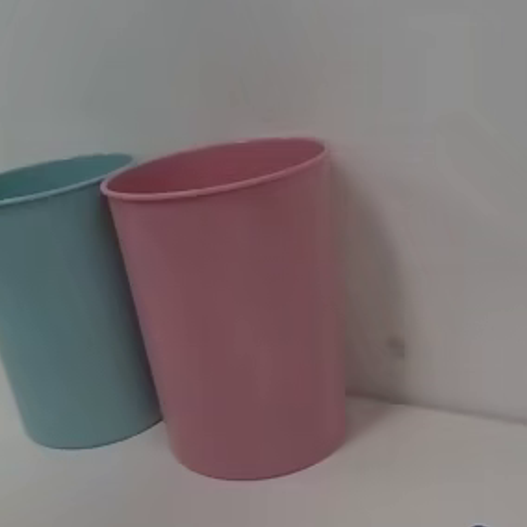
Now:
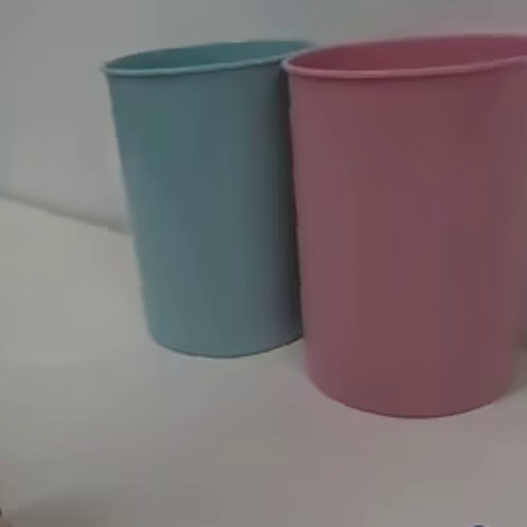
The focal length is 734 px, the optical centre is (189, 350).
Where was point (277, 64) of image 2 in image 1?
[98, 185]
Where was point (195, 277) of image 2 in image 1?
[56, 378]
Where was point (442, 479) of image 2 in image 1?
out of view
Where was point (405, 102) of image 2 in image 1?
[204, 215]
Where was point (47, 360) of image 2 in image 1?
out of view
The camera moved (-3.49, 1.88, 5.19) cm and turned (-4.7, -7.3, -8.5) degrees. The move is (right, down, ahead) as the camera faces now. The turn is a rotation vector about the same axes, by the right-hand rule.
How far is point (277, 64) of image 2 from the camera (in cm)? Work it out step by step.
In image 1: (98, 185)
Lens distortion: small
With the camera's turn undone = (98, 185) rotated by (4.7, 7.3, 8.5) degrees = (221, 117)
Parallax in x = 221 − 277 = -56 px
Pixels from centre = 221 − 189 = 32 px
Depth = (focal length × move right − pixels from centre × move ahead) / parallax = (734 × (-3.49) − 32 × 5.19) / (-56) = (-2561.66 − 166.08) / (-56) = -2727.74 / (-56) = 48.7 cm
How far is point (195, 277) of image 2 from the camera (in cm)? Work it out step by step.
In image 1: (56, 378)
Lens distortion: small
With the camera's turn undone = (56, 378) rotated by (4.7, 7.3, 8.5) degrees = (152, 305)
Parallax in x = 152 − 195 = -43 px
Pixels from centre = 152 − 189 = -37 px
Depth = (focal length × move right − pixels from centre × move ahead) / parallax = (734 × (-3.49) − (-37) × 5.19) / (-43) = (-2561.66 − (-192.03)) / (-43) = -2369.63 / (-43) = 55.1 cm
